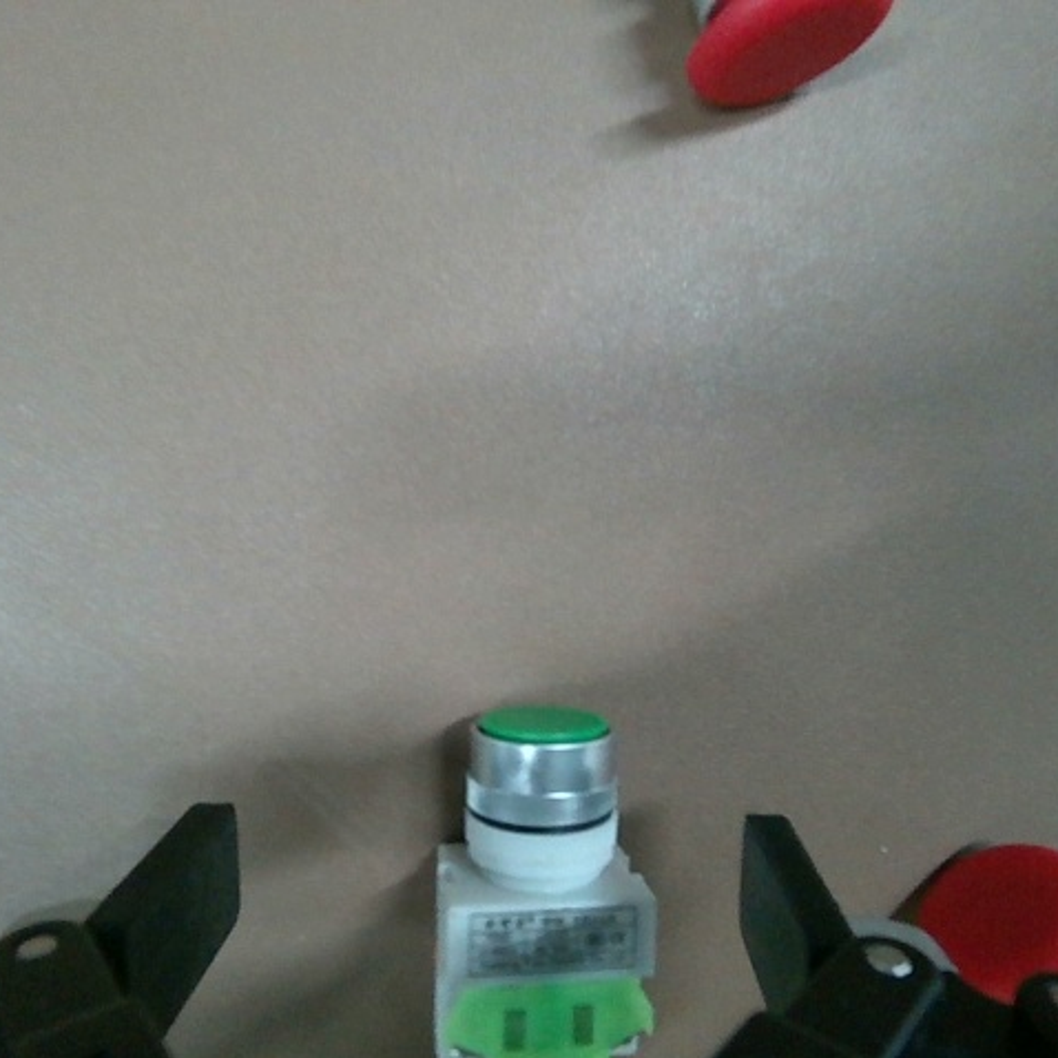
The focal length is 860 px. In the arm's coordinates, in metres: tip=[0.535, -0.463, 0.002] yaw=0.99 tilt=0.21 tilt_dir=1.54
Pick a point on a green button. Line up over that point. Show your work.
Green button: at (543, 886)
Spot straight below the gripper: (491, 865)
Error right in the picture ≈ 0.007 m
Error up in the picture ≈ 0.002 m
Picture right, in the arm's axes = (cos(yaw), sin(yaw)) = (cos(0.99), sin(0.99)) = (0.549, 0.836)
Picture up, in the arm's axes = (-sin(yaw), cos(yaw)) = (-0.836, 0.549)
Move = error right × picture right + error up × picture up = 0.007 × (0.549, 0.836) + 0.002 × (-0.836, 0.549) = (0.002, 0.007) m
New position = tip + move = (0.535, -0.463) + (0.002, 0.007) = (0.537, -0.456) m
Distance to move = √(0.002² + 0.007²) = 0.007 m
Lined up before the move (within 0.02 m)? 0.007 < 0.02, so yes
